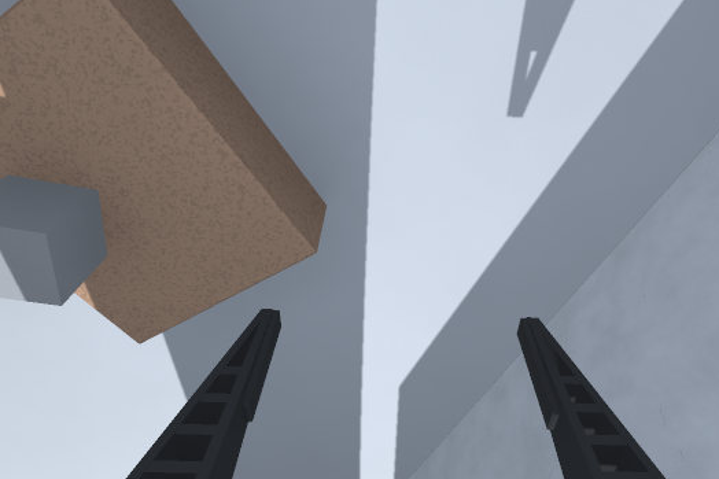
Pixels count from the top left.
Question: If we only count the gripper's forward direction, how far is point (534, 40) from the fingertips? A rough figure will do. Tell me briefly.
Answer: Point (534, 40) is 0.05 m ahead.

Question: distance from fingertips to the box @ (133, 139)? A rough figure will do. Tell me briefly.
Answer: 0.08 m away.

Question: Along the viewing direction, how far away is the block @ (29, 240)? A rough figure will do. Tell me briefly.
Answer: Somewhere near 0.09 m.

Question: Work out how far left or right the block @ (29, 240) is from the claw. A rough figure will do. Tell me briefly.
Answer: 0.08 m to the left to line up with the block @ (29, 240).

